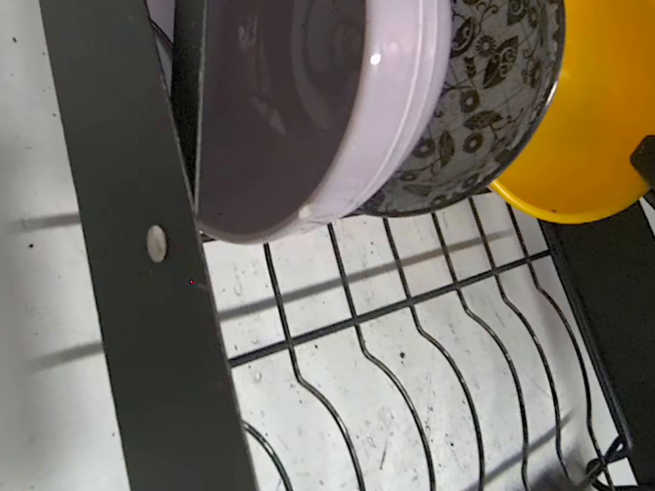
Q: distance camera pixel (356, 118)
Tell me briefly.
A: Its depth is about 15.3 cm.
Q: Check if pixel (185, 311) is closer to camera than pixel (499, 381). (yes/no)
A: Yes
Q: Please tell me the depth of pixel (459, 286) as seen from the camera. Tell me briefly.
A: Roughly 34.4 cm from the viewpoint.
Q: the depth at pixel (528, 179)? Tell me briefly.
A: Somewhere near 32.7 cm.
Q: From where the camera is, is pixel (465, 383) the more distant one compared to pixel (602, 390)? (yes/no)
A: No
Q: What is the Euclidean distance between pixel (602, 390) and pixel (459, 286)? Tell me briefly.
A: Around 11.3 cm.
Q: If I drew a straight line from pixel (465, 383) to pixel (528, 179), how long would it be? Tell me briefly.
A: Around 9.1 cm.
